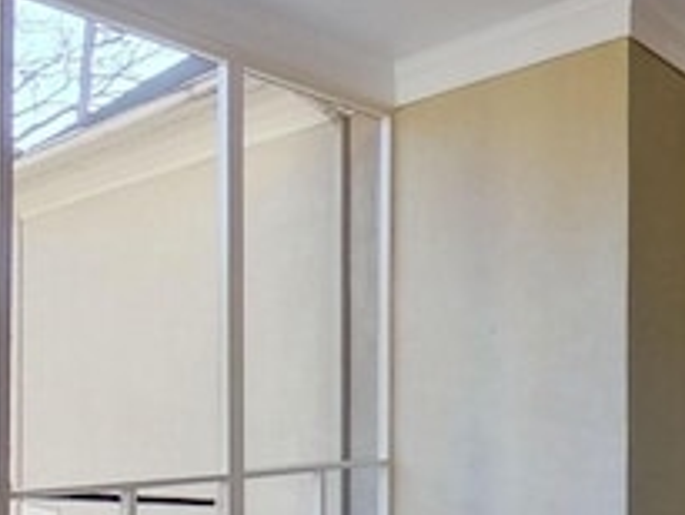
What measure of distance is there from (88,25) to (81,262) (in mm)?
2589

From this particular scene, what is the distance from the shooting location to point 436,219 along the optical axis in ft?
15.1

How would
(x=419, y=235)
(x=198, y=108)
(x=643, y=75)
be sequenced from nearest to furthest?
(x=643, y=75), (x=419, y=235), (x=198, y=108)

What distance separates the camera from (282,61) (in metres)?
4.57

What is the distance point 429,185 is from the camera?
469 cm

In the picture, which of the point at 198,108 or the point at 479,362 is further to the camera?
the point at 198,108

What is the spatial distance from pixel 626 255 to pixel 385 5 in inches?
65.4

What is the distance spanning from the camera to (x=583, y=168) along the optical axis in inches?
151

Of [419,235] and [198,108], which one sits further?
[198,108]

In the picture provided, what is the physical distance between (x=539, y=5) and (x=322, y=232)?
1.98 m

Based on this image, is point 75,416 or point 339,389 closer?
point 339,389

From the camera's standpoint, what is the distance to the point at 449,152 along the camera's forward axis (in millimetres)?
4589

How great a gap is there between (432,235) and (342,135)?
101 cm

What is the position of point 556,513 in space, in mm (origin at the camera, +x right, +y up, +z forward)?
(1006, -1214, 3714)

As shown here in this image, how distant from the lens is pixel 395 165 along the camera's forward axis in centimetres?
493

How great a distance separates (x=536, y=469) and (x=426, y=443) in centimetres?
80

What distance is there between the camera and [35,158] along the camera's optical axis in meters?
4.82

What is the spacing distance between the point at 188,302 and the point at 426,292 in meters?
1.85

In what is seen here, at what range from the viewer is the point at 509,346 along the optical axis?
4.08 m

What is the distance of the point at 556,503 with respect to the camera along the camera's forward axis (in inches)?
146

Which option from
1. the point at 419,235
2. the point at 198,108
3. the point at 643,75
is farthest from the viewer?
the point at 198,108

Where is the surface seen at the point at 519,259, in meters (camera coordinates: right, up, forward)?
(0.90, 0.00, 4.10)

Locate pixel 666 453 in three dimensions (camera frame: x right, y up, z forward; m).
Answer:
(1.53, -0.92, 3.62)
